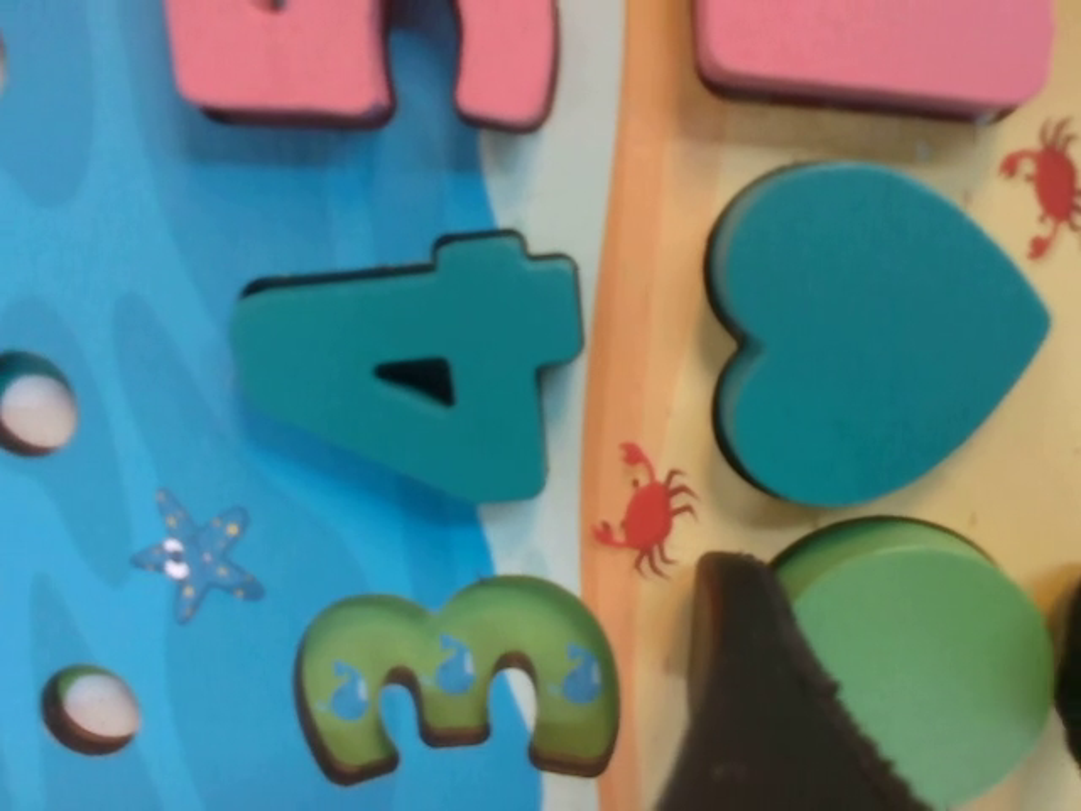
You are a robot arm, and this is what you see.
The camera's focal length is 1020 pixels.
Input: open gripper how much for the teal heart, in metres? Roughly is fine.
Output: 0.04
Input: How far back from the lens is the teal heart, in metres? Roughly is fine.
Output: 0.11
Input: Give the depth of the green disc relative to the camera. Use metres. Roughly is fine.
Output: 0.12
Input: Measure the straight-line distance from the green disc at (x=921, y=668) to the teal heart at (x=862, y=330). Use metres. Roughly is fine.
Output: 0.04
